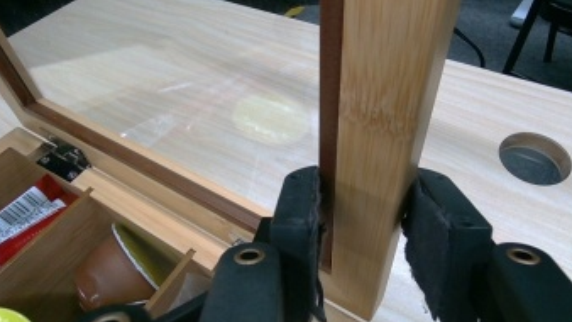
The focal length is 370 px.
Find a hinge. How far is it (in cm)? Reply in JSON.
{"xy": [63, 160], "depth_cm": 19.7}
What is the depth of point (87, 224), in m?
0.185
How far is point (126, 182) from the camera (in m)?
0.180
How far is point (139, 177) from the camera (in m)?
0.172
